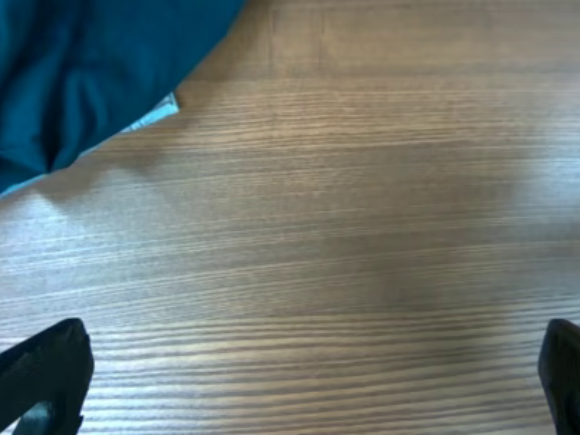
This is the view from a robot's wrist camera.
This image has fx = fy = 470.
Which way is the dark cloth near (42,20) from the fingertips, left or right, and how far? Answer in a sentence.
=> The lateral move that lines the hand up with the dark cloth near (42,20) is 0.134m to the left.
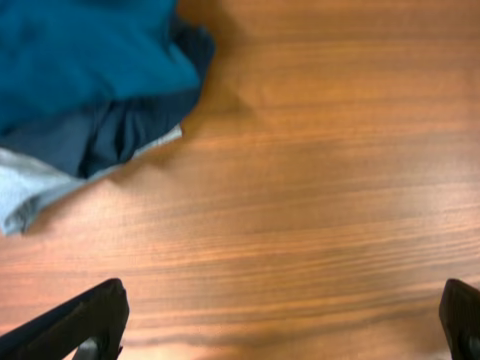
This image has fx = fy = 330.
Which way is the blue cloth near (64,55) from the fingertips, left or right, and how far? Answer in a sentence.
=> The lateral move that lines the hand up with the blue cloth near (64,55) is 0.199m to the left.
